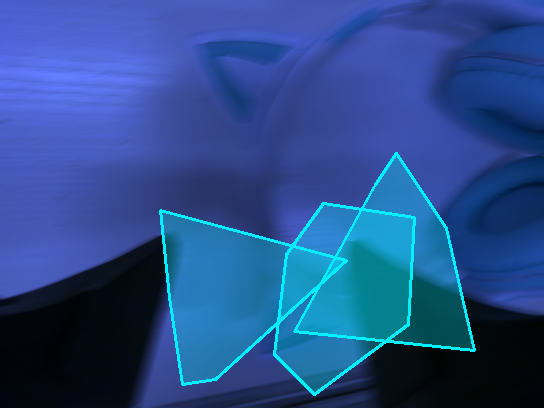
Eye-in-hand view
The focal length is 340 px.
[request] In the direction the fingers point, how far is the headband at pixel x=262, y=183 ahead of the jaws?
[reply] 4.5 cm
